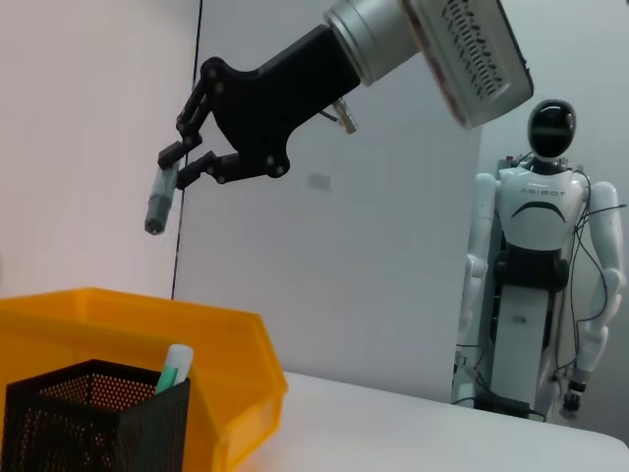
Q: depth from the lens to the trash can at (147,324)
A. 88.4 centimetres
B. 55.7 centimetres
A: B.
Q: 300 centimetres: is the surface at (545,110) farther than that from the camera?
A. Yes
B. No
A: B.
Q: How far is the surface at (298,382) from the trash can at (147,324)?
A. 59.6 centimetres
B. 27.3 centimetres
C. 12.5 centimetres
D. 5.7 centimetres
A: B.
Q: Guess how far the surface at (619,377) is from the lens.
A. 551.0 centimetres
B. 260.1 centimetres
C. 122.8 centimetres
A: B.
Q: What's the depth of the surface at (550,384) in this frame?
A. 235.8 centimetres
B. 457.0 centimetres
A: A.
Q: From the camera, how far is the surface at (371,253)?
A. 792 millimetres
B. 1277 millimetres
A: A.
